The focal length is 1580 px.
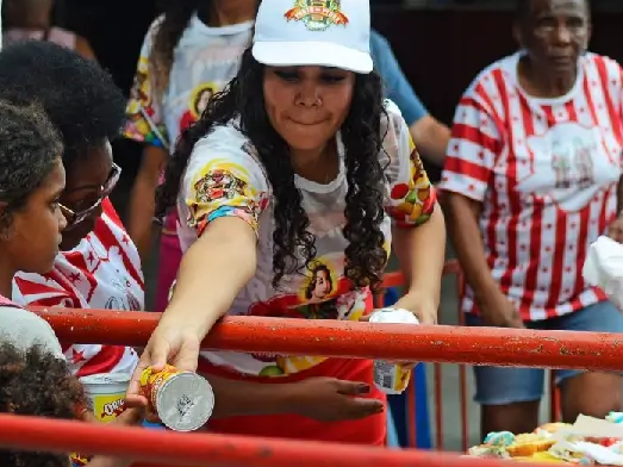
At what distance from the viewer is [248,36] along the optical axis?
466 centimetres

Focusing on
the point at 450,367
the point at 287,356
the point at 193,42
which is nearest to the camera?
the point at 287,356

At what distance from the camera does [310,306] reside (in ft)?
11.4

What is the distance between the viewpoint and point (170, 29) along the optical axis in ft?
15.7

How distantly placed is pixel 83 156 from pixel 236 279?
468mm

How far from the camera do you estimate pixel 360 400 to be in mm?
3385

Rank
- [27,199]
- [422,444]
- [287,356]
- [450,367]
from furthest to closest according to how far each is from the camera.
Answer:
[450,367] → [422,444] → [287,356] → [27,199]

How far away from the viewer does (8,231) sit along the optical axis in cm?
272

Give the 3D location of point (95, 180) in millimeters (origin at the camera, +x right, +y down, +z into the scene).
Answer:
(-435, -107, 3187)

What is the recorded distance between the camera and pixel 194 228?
10.4ft

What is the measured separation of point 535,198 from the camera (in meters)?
5.34

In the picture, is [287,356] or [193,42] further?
[193,42]

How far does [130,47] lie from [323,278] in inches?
416

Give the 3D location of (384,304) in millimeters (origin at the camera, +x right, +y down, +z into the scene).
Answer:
(248, 242, 5395)

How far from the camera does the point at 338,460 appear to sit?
75.2 inches

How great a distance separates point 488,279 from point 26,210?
277 cm

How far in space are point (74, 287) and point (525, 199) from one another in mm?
2431

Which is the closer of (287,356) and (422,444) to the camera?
(287,356)

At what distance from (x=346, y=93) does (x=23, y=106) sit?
67 cm

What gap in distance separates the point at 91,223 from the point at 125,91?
9884 millimetres

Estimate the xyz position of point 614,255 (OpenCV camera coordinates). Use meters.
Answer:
(0.49, 0.04, 2.57)

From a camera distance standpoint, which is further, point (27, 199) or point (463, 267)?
point (463, 267)

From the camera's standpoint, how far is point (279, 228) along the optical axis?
10.8 ft
